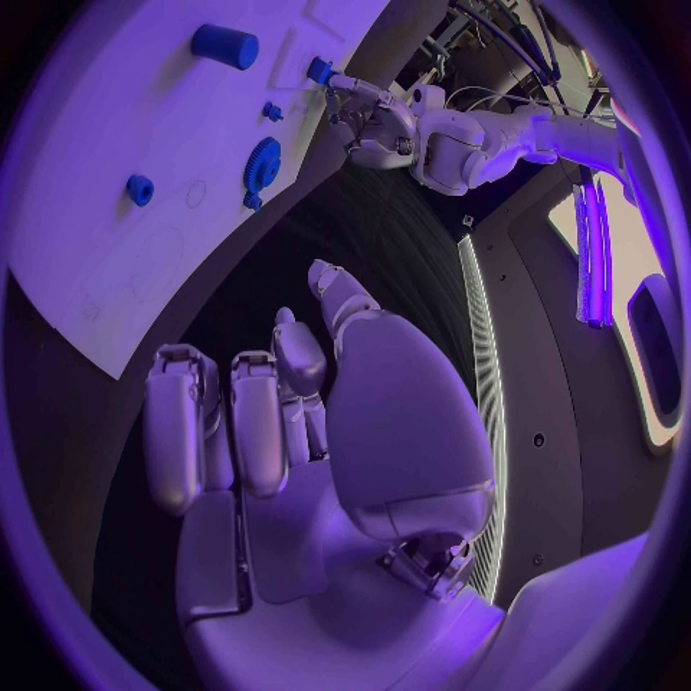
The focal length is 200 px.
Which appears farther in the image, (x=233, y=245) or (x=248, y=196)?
(x=233, y=245)

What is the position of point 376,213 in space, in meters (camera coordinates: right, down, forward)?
(0.264, -0.771, 1.282)

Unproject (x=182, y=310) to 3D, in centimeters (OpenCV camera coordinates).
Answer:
(-22.5, -3.9, 21.8)

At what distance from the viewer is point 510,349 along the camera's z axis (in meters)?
1.318

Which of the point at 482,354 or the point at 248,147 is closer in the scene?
the point at 248,147

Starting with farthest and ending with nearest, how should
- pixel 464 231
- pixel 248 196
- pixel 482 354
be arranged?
pixel 464 231, pixel 482 354, pixel 248 196

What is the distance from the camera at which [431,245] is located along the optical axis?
1.811 metres

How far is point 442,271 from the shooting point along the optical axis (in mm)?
1754

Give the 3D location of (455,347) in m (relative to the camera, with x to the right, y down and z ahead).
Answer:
(0.922, 0.018, 1.387)

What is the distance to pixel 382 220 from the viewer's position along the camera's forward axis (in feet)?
4.235

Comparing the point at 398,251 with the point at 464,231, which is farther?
the point at 464,231

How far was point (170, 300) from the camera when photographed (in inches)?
7.09

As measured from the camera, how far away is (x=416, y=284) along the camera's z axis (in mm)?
1295

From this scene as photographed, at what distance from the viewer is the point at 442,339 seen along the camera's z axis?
128.9 cm

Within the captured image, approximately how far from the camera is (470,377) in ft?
4.614

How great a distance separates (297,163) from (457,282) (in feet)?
7.312

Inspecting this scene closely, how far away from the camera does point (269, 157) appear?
0.180 meters

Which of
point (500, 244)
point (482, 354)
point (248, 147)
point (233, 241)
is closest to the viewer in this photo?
point (248, 147)

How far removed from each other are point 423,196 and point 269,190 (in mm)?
2873

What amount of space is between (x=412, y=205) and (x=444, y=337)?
4.648ft

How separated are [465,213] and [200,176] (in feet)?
10.848

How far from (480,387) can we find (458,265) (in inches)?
59.41

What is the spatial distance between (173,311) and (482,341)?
214.5 centimetres
